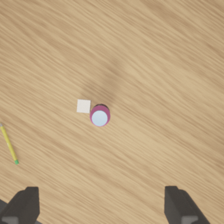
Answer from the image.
Q: what is distance of the block at x=84, y=105 to the camera
A: It's roughly 19.7 inches from the lens.
Q: Where's the bottle at x=100, y=115 relative to the claw, left or right?
A: For the bottle at x=100, y=115, it's left.
Q: Do the fingers need to come up or go down in the wrist cam's view to aim at the block at x=84, y=105?
A: It's up.
